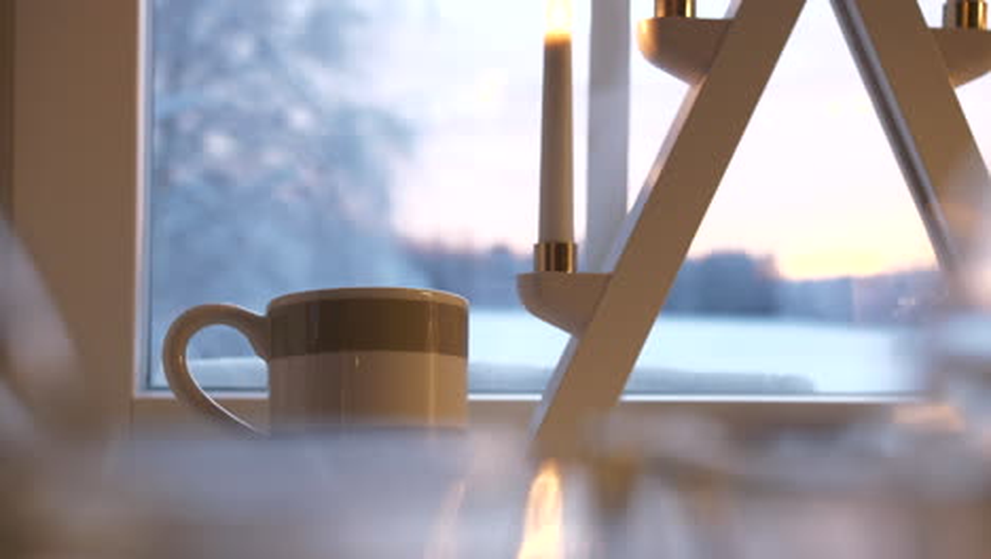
the mug handle at pixel [181, 365] range from camera (millimetres)	770
est. length of the ceramic mug at pixel [344, 356] (millimetres)	117
grip width for the mug handle at pixel [181, 365] (millimetres)	45
